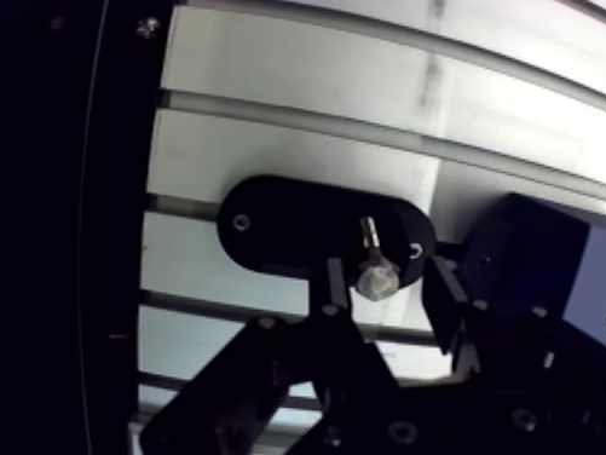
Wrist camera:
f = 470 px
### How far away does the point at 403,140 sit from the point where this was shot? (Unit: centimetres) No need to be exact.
22 centimetres

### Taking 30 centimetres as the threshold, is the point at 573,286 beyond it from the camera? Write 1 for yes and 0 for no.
0

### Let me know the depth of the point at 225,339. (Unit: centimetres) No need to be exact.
23 centimetres

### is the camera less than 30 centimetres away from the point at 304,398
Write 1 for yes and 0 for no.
1

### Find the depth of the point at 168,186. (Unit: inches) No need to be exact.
8 inches

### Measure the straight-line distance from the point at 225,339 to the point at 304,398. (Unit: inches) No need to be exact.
2 inches

